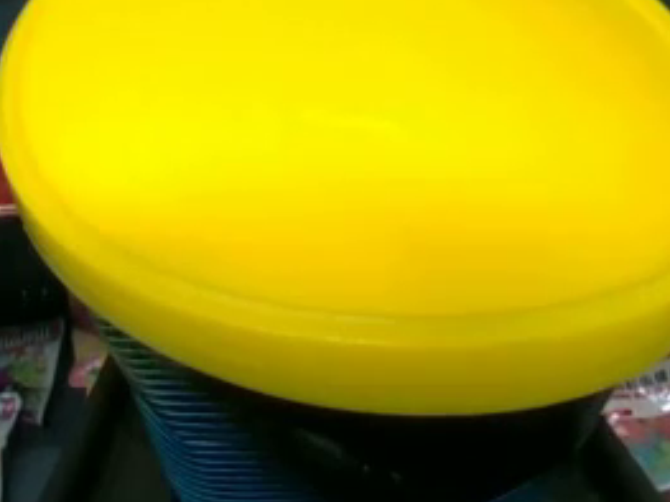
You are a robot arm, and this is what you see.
point (19, 291) vs point (1, 477) depth delta (inches): 6
measured distance point (47, 373) to point (1, 477) (inches): 5
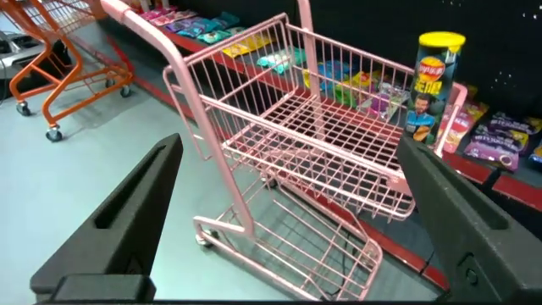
point (126, 93) vs the can at (434, 85) depth delta (inches): 53
measured distance the can at (434, 85) to point (461, 124) (inches): 13
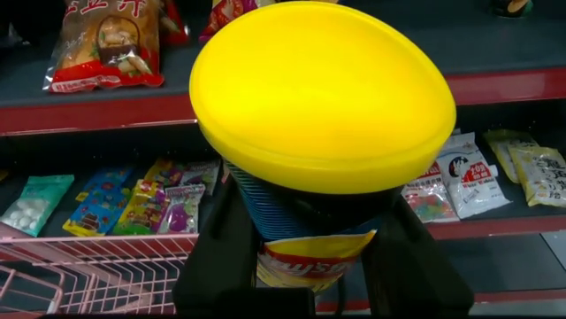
measured distance point (105, 145) to point (128, 89) (inches): 22
